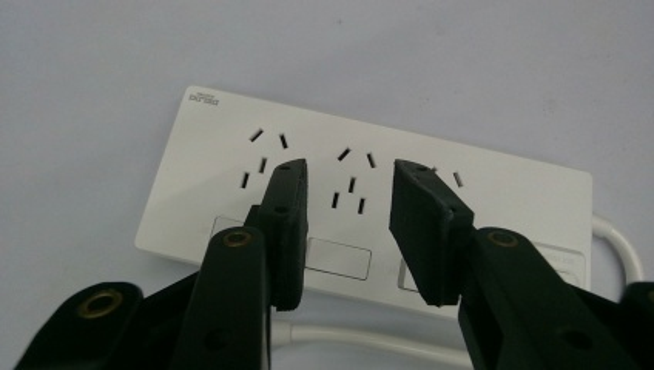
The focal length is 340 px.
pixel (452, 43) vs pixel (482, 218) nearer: pixel (482, 218)
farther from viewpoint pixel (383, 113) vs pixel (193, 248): pixel (383, 113)
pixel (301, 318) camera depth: 17.0 centimeters
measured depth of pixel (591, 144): 20.1 centimeters
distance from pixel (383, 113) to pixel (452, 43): 6.8 centimeters
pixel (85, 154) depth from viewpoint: 18.3 centimeters
